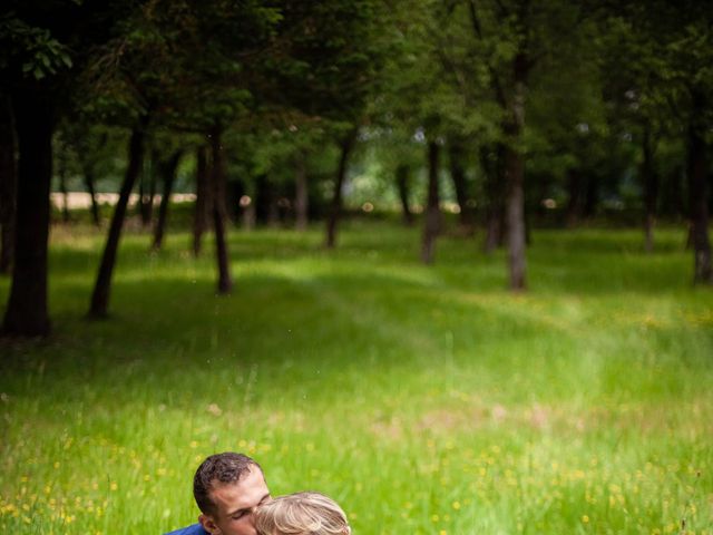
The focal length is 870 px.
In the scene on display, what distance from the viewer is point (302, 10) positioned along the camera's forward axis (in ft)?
38.6

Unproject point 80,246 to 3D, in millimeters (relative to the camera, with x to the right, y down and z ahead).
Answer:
(-10270, -768, 32375)

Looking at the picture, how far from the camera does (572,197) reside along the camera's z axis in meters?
55.9

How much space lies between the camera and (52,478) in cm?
670

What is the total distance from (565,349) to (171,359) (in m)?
6.25

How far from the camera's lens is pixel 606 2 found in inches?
741

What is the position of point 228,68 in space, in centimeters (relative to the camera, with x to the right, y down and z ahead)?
(-163, -255, 1113)

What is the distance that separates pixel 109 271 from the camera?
54.4 ft

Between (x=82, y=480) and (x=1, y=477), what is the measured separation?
606 millimetres

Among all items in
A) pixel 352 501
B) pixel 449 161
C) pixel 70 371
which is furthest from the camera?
pixel 449 161

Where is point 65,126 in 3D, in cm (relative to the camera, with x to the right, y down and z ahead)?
(-560, -271, 1672)

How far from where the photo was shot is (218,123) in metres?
16.4

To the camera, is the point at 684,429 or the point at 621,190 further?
the point at 621,190

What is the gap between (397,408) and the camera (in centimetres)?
1060

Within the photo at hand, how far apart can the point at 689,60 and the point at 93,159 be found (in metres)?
21.6

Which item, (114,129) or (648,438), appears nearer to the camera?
(648,438)

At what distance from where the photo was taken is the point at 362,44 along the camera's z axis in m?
12.3

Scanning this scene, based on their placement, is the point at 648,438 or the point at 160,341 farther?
the point at 160,341

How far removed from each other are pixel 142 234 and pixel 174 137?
24.9 metres

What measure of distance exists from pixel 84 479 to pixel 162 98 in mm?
7591

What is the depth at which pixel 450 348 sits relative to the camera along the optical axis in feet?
48.0

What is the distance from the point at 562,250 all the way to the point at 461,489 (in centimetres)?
3117

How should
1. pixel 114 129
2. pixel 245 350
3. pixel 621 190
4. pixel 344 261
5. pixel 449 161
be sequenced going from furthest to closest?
1. pixel 621 190
2. pixel 449 161
3. pixel 344 261
4. pixel 114 129
5. pixel 245 350
